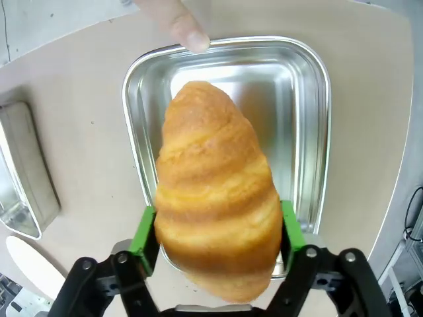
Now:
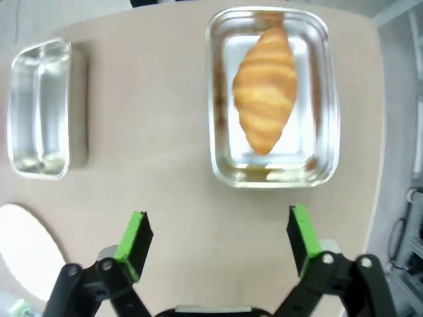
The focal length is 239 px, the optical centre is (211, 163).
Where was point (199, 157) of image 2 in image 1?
hidden
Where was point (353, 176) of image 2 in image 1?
[349, 233]
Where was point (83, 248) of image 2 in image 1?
hidden
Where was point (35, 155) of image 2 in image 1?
[17, 200]
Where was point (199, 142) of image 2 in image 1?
hidden
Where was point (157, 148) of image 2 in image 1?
[118, 205]
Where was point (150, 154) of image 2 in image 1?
[113, 210]
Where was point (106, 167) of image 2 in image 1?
[77, 216]
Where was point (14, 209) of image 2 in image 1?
[16, 239]
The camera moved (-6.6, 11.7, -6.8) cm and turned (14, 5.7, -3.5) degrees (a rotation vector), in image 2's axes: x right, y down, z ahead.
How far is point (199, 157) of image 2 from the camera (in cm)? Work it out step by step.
In image 1: hidden, so can't triangulate
Depth by eye ≈ 28.8 cm
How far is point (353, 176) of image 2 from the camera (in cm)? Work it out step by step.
In image 1: (349, 233)
Lens distortion: too large to triangulate
Depth by eye ≈ 27.2 cm
